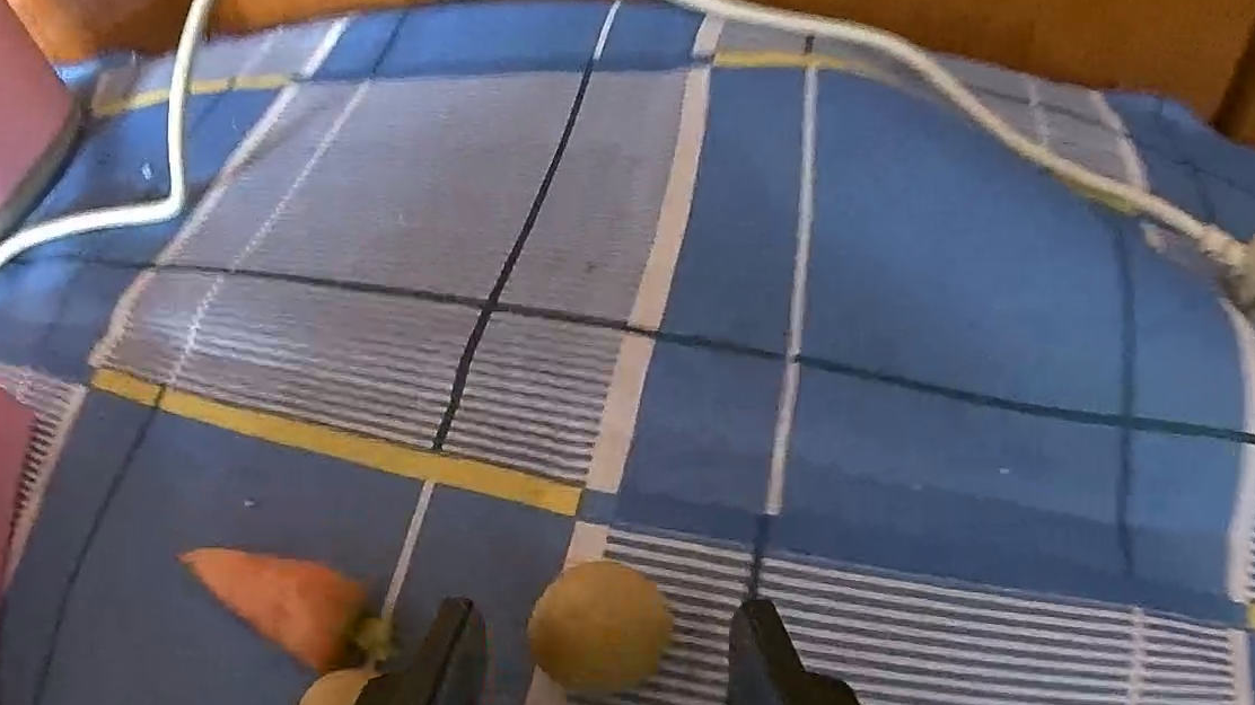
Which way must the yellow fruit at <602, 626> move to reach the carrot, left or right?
Left.
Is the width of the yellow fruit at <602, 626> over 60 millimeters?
No.
